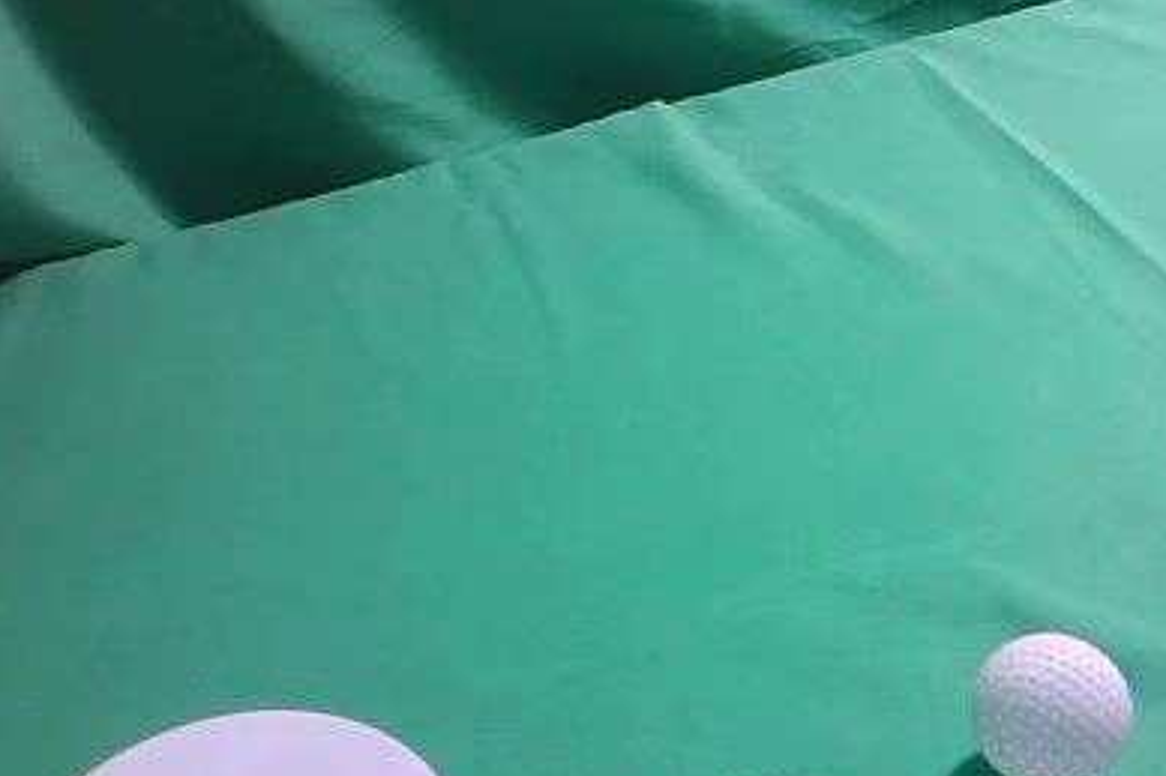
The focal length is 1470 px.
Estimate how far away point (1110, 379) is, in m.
0.523
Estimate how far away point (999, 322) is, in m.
0.561
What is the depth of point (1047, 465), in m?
0.489
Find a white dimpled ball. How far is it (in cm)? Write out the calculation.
Position in the image: (1050, 705)
Edge pixels: (975, 713), (1131, 713)
Size in pixels = 1131 - 975 = 156 px
Actual size ≈ 3.8 cm
Distance from the camera = focal length * actual size / size in pixels = 1470 * 3.8 / 156 = 35.8 cm
